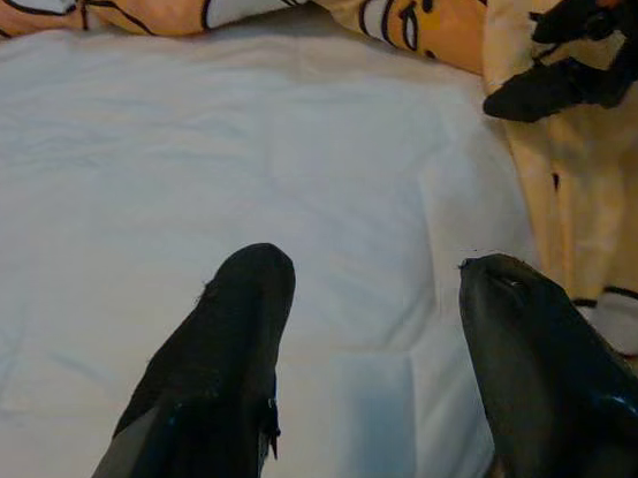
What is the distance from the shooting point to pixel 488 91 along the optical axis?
30.0 centimetres

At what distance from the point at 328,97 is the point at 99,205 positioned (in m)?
0.164

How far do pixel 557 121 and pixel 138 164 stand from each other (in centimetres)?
26.6

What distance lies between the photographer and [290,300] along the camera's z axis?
0.099 metres

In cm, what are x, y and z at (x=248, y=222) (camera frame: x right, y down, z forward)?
(-4.0, -0.9, 26.5)

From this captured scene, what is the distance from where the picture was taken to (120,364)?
222 millimetres

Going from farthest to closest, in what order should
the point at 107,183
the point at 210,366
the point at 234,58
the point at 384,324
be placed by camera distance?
1. the point at 234,58
2. the point at 107,183
3. the point at 384,324
4. the point at 210,366

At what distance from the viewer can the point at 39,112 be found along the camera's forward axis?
359mm

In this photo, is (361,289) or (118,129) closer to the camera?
(361,289)

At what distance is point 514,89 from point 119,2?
0.340 metres

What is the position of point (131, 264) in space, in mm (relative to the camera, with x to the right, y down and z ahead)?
(-102, 14, 257)

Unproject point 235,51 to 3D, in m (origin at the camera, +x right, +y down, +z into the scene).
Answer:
(-0.066, -0.148, 0.369)

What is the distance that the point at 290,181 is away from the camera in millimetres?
280

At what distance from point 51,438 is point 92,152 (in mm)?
187

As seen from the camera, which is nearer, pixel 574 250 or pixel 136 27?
pixel 574 250

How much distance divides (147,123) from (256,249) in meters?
0.274

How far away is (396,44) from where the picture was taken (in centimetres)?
34.2

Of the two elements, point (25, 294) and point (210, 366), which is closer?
point (210, 366)

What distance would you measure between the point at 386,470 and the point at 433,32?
280 millimetres

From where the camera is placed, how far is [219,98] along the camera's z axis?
337 mm

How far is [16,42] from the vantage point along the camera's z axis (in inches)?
17.05

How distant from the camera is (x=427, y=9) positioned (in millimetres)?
325

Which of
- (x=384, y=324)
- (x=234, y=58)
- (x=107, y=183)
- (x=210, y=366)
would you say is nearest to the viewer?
(x=210, y=366)
